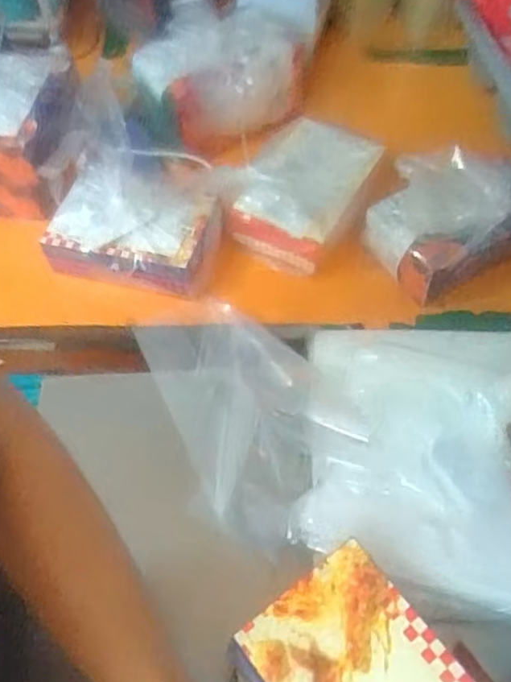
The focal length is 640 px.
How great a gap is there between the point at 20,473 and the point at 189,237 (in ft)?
1.33

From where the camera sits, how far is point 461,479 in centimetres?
55.6

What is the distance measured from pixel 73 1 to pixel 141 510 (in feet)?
2.53

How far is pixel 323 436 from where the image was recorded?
1.801 ft

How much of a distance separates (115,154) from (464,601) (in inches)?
21.55

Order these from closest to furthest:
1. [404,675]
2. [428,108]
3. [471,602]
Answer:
[404,675] < [471,602] < [428,108]

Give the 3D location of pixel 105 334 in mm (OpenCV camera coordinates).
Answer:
(-165, -7, 697)

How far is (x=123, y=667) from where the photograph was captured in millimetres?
356

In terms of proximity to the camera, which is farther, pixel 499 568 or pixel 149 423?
pixel 149 423

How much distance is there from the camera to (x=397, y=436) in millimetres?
576

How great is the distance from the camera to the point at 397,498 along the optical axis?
546 millimetres

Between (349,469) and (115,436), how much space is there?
23.9 centimetres

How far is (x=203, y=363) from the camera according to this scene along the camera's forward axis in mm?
662

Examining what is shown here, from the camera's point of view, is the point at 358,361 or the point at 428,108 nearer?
the point at 358,361

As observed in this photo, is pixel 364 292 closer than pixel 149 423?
No

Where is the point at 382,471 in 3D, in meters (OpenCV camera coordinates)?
(0.109, 0.112, 0.553)

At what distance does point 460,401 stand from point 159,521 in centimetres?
29.6

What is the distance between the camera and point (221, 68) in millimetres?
760

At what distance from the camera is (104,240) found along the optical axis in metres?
0.69

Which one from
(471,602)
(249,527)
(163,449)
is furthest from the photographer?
(163,449)

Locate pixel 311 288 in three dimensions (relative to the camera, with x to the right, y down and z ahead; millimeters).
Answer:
(62, -59, 731)

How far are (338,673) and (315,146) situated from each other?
1.831 feet

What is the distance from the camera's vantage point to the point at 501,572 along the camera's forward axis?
0.50 meters
